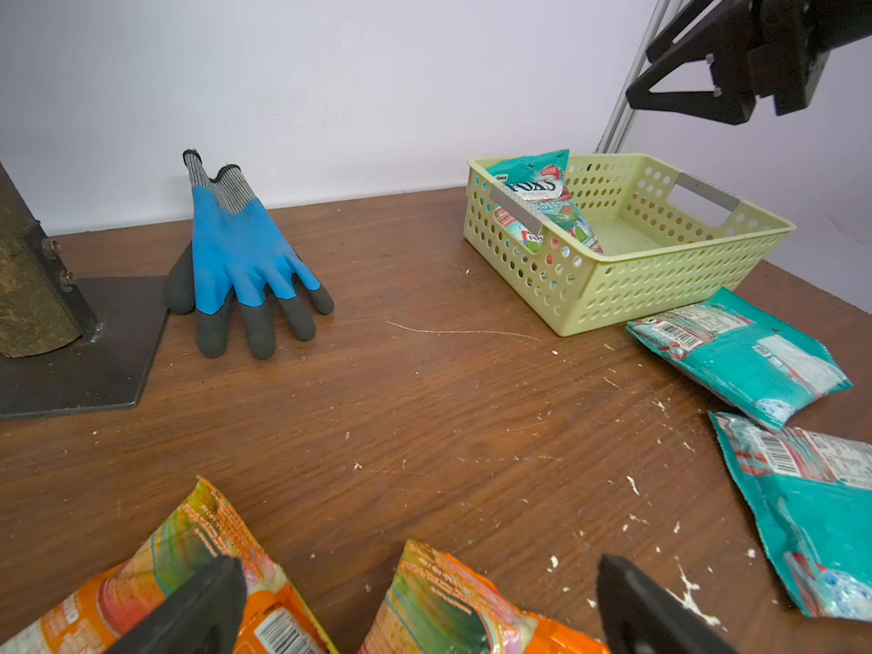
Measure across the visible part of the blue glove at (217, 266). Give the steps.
True span ≈ 12.3 cm
Edge pixels: (166, 303), (275, 225)
Span in the image = √((275 - 166)² + (303 - 225)²) = 134 px
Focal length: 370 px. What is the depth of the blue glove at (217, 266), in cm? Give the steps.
Distance from the camera = focal length · true span / span in the image = 370 · 12.3 / 134 = 34.0 cm
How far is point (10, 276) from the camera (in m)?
0.220
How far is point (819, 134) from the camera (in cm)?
48.9
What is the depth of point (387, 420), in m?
0.261
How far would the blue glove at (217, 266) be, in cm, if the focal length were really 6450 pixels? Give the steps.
Distance from the camera = focal length · true span / span in the image = 6450 · 12.3 / 134 = 592.1 cm
